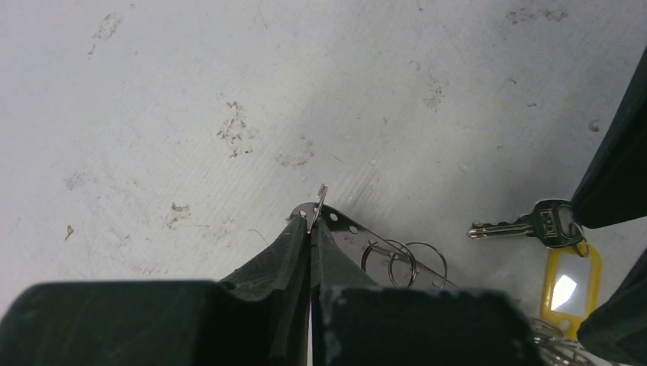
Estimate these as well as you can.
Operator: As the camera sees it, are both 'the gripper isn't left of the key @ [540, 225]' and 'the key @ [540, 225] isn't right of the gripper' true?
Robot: no
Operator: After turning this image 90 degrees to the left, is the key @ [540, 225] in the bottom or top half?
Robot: top
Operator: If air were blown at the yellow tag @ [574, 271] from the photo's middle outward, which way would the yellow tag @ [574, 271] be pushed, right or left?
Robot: right
